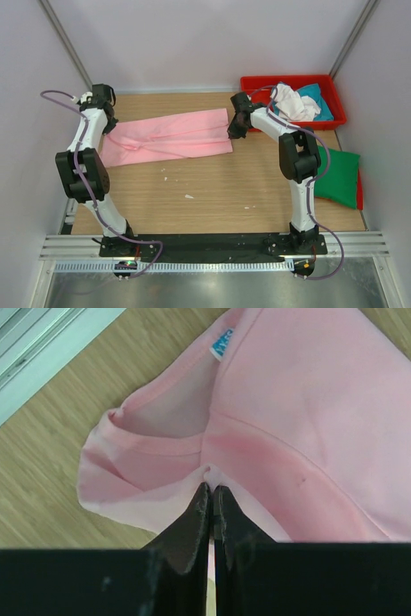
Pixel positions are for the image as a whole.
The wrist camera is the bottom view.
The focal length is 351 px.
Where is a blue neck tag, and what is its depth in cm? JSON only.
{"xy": [221, 342], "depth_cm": 25.8}
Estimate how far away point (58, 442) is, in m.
0.276
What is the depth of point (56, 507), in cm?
28.8
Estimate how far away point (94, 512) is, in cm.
27.1
